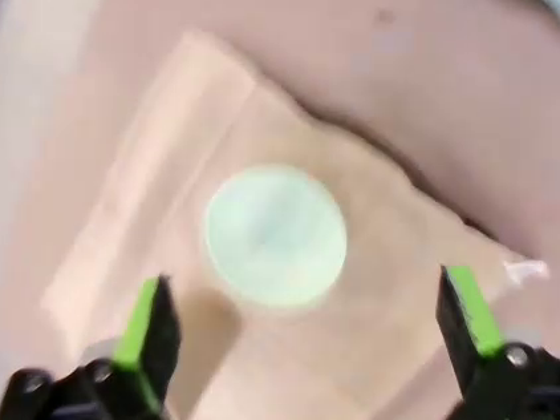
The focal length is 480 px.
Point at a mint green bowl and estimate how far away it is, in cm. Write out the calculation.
Pixel: (278, 235)
Endpoints: (203, 237), (347, 237)
Apparent span = 347 - 203 = 144 px
Actual span: about 11.7 cm
Distance = focal length * actual span / apparent span = 480 * 11.7 / 144 = 39.0 cm
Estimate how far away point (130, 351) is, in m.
0.098
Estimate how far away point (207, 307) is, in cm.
41.6
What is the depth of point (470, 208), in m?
0.391
